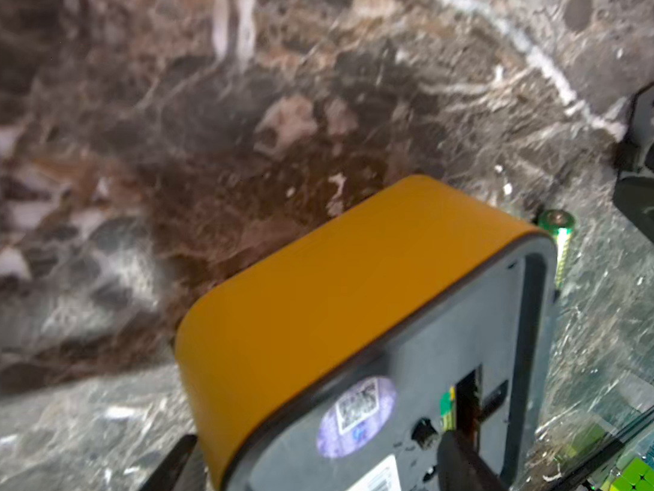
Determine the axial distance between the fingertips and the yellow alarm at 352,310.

Roughly 1 centimetre ahead of the tips.

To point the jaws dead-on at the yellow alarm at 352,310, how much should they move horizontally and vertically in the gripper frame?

It's 0.8 centimetres right and 3.1 centimetres up in the gripper's frame.

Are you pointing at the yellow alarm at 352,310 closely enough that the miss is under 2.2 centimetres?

nope

